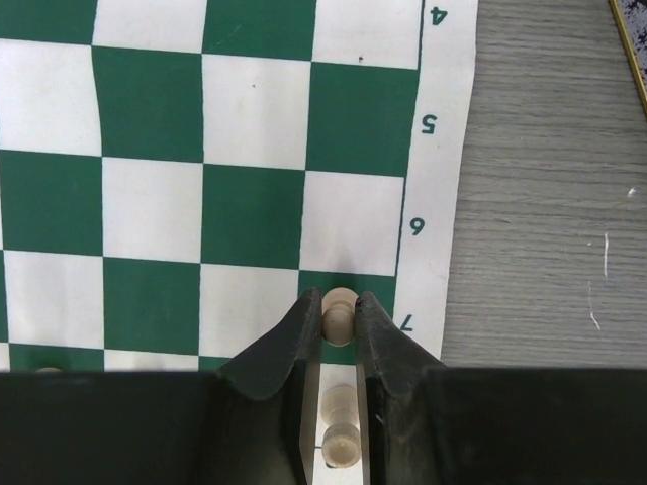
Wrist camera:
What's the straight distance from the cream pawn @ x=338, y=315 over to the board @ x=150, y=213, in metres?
Roughly 0.080 m.
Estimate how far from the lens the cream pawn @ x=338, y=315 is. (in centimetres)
Roughly 14.0 cm.
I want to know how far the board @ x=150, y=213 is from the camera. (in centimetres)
Roughly 16.4 cm.
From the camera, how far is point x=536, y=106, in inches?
Roughly 6.1 in.
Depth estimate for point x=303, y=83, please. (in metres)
Roughly 0.154 m.
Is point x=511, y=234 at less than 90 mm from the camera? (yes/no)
No.
